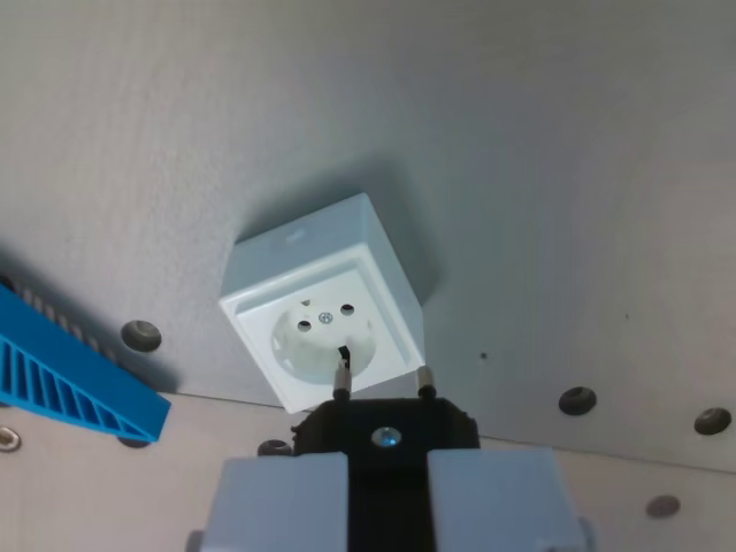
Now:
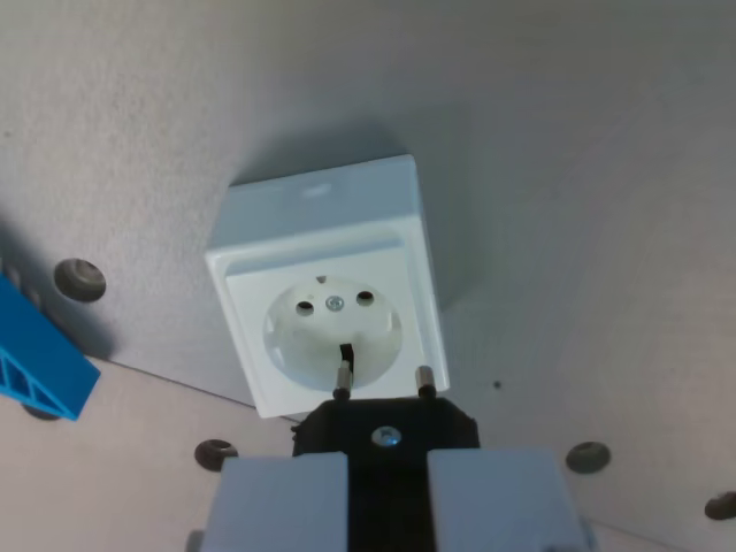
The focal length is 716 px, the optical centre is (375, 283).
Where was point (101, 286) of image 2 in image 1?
[158, 337]
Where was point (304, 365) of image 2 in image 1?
[311, 369]
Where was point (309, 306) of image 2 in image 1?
[307, 323]
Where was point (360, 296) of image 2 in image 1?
[343, 308]
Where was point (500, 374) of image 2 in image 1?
[483, 346]
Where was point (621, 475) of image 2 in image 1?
[609, 412]
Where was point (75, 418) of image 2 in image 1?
[156, 440]
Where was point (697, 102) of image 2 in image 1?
[575, 106]
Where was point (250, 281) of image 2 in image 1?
[254, 315]
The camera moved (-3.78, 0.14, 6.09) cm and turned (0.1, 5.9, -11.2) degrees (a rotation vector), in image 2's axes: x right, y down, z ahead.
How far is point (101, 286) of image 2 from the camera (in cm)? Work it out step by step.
In image 1: (158, 337)
Lens distortion: small
With the camera's turn undone = (158, 337) rotated by (-0.1, -5.9, 11.2) degrees = (68, 288)
Shift in x = 68 - 101 = -33 px
Pixels from centre = 68 - 375 = -307 px
Depth = (focal length * move right - pixels from centre * move ahead) / shift = (716 * (-3.78) - (-307) * 6.09) / (-33) = (-2706.48 - (-1869.63)) / (-33) = -836.85 / (-33) = 25.4 cm
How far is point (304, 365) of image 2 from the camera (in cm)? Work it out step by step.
In image 1: (311, 369)
Lens distortion: small
With the camera's turn undone = (311, 369) rotated by (-0.1, -5.9, 11.2) degrees = (220, 350)
Shift in x = 220 - 304 = -84 px
Pixels from centre = 220 - 375 = -155 px
Depth = (focal length * move right - pixels from centre * move ahead) / shift = (716 * (-3.78) - (-155) * 6.09) / (-84) = (-2706.48 - (-943.95)) / (-84) = -1762.53 / (-84) = 21.0 cm
